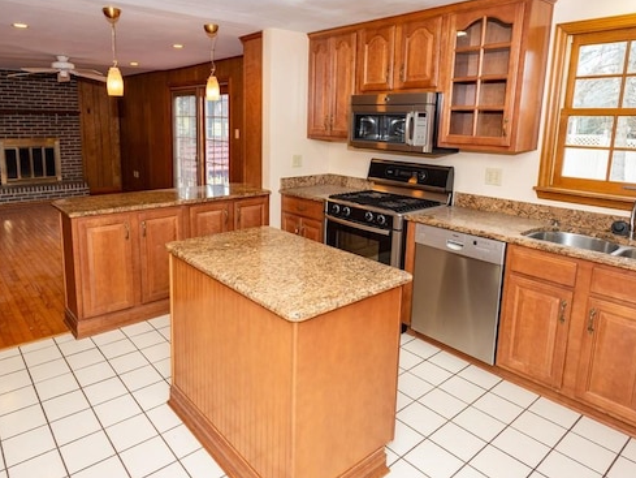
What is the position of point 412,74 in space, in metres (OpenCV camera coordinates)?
(0.68, -1.18, 3.26)

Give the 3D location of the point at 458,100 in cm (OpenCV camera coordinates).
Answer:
(98, -97, 318)

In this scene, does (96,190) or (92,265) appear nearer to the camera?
(92,265)

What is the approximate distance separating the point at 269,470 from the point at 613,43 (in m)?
2.90

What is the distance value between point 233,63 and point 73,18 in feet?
6.12

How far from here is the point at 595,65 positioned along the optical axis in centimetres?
272

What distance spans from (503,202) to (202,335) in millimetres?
2218

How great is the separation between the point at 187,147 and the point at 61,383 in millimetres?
4486

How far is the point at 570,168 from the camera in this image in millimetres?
2897

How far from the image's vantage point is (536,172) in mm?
3008

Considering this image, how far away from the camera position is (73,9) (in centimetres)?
337

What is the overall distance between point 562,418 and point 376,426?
1.14 metres

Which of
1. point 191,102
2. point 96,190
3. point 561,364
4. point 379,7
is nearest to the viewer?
point 561,364

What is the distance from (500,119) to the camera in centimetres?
304

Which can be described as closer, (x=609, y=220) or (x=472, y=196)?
(x=609, y=220)

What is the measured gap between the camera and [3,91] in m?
7.50

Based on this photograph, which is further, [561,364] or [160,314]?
[160,314]

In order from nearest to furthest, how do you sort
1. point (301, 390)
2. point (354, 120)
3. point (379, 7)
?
1. point (301, 390)
2. point (379, 7)
3. point (354, 120)

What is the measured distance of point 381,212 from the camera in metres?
3.24

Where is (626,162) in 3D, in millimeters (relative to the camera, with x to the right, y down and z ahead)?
(1820, -453, 2664)

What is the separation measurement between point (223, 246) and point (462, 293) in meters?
1.52

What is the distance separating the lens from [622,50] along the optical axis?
2599 millimetres

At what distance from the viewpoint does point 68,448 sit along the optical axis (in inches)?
85.9
